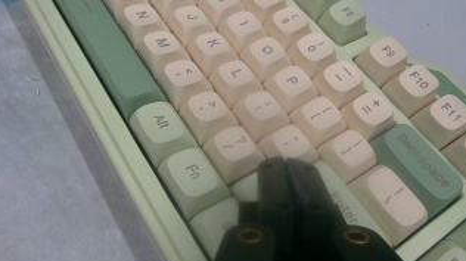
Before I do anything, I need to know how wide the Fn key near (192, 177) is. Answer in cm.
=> 1.6 cm.
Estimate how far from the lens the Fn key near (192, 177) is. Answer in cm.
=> 10.9 cm.
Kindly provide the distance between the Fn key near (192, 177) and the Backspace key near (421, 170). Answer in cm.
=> 8.4 cm.
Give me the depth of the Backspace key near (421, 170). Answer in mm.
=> 119 mm.
